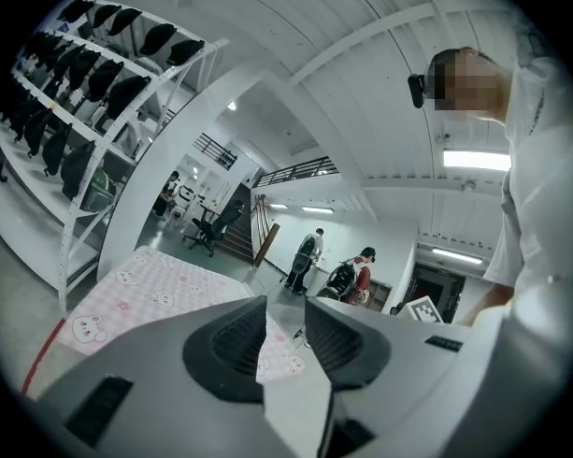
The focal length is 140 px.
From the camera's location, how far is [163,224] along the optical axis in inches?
84.96

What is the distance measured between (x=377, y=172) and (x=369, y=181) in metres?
0.21

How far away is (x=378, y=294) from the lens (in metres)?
2.32

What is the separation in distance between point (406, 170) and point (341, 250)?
84.00 inches

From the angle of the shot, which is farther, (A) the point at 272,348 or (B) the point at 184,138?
(B) the point at 184,138

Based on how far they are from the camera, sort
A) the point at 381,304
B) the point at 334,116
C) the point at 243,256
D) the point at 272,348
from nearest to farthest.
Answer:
the point at 272,348 → the point at 334,116 → the point at 381,304 → the point at 243,256

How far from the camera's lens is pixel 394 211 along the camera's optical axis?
2.70 meters

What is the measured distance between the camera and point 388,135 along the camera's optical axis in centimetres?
140.9

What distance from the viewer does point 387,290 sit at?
2.26 metres

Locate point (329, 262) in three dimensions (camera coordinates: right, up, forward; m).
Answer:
(1.028, -0.793, 3.253)

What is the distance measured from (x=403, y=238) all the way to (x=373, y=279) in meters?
1.08

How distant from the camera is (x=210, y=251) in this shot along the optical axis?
2.26m

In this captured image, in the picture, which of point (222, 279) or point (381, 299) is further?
point (381, 299)

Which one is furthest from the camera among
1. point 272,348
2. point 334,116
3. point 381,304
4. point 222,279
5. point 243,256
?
point 243,256

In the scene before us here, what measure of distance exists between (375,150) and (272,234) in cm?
265.8

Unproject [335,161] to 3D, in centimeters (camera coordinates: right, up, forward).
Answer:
(75.2, 105.0, 200.6)

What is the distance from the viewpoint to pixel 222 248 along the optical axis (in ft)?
9.53

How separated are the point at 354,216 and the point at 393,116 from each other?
8.194 feet

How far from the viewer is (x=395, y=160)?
5.534ft

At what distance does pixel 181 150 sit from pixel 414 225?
395.8 cm

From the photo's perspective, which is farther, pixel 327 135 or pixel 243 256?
pixel 243 256

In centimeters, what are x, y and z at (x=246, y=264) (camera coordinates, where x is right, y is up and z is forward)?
(-86.3, -77.6, 292.2)

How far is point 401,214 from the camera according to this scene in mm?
2649
